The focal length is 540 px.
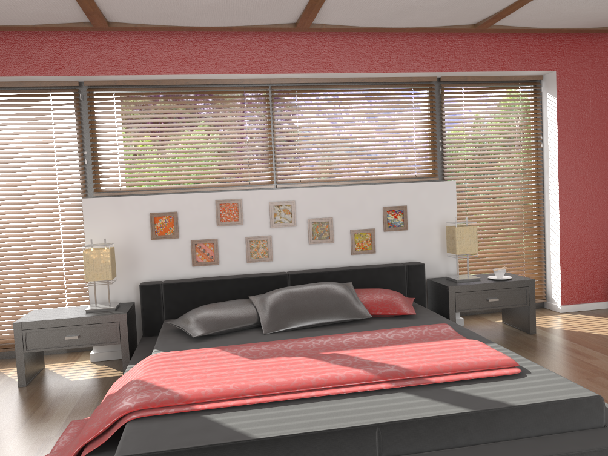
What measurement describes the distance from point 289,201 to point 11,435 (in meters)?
2.34

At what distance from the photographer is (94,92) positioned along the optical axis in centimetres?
419

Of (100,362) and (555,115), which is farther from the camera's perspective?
(555,115)

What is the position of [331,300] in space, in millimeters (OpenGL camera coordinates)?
(177, -468, -3460)

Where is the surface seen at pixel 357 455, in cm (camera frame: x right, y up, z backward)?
(19, -82, -193)

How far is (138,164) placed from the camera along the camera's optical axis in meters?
4.27

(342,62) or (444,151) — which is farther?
(444,151)

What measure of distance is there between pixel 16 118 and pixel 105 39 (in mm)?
912

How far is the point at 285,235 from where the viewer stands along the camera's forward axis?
4.17 metres

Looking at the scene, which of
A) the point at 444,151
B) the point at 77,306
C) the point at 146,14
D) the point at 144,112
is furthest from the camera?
the point at 444,151

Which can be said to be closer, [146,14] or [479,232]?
[146,14]

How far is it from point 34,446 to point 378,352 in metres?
1.72

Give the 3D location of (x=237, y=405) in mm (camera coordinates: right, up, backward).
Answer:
(-266, -707, -2141)

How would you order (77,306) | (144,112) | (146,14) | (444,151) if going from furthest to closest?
(444,151) → (144,112) → (77,306) → (146,14)

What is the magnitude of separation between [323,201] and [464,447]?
248 centimetres

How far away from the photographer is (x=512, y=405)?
2.05 metres

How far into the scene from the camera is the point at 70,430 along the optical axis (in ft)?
8.92

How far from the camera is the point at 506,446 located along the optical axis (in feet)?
6.51

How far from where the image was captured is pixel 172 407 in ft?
7.03

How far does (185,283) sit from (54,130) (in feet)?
5.26

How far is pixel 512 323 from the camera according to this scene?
4334 mm

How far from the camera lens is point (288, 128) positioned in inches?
176

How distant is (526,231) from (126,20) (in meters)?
3.70
